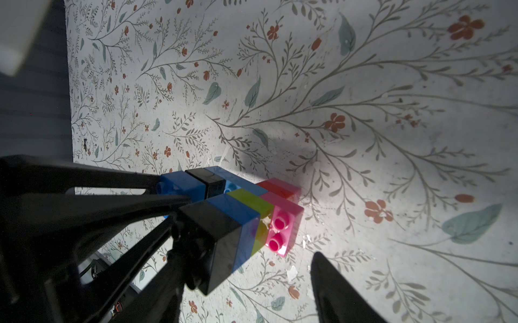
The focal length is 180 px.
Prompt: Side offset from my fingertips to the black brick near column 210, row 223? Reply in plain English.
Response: 0.8 inches to the left to line up with the black brick near column 210, row 223.

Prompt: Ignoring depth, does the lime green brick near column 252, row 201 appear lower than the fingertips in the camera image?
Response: No.

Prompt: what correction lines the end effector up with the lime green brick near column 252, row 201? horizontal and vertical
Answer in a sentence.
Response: Translate 0.0 inches to the left and 0.3 inches up.

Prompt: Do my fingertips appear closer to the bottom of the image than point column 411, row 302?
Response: No.

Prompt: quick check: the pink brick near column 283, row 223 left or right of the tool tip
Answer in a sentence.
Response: That's right.

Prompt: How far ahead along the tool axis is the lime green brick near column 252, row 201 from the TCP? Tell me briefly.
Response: Roughly 1.4 inches.

